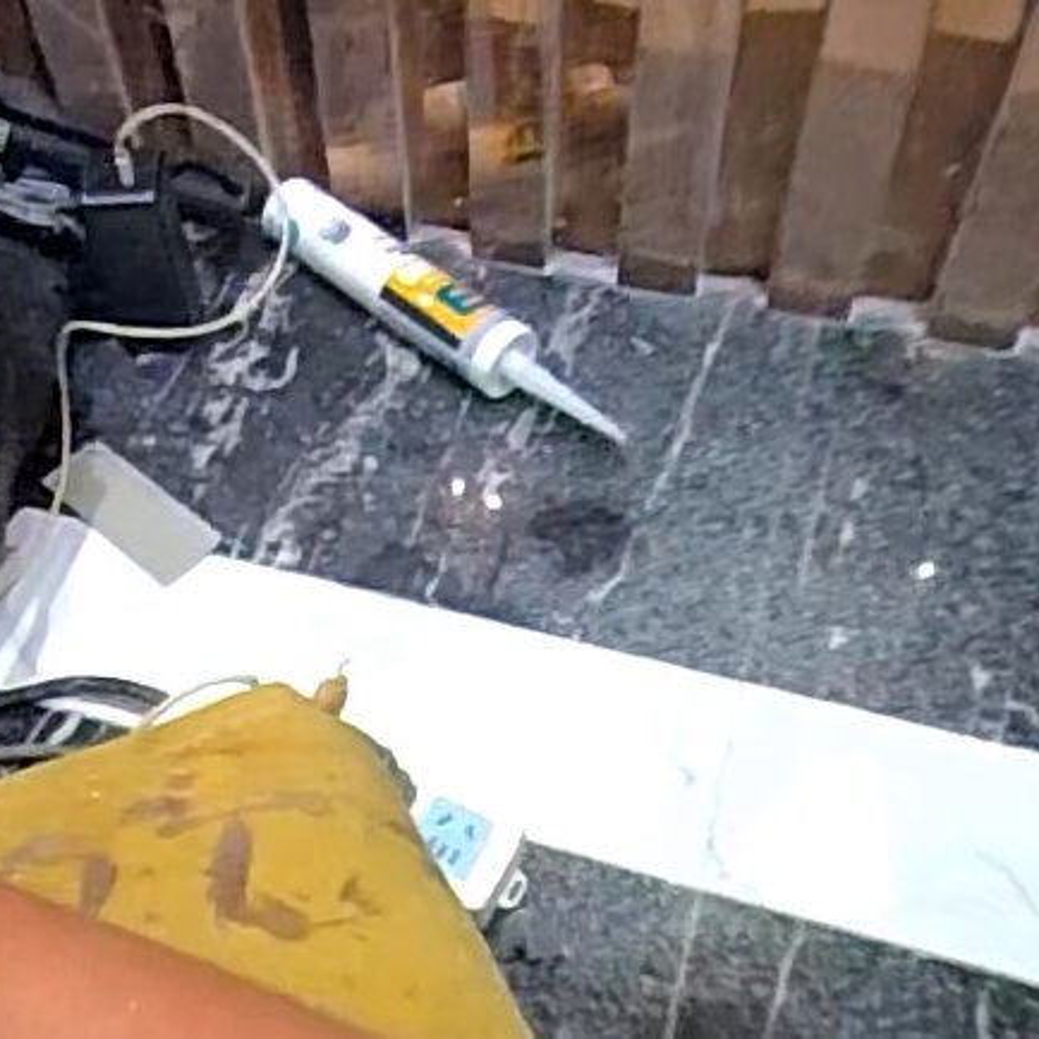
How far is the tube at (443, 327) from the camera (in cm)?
87.9
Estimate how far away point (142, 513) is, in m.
0.817
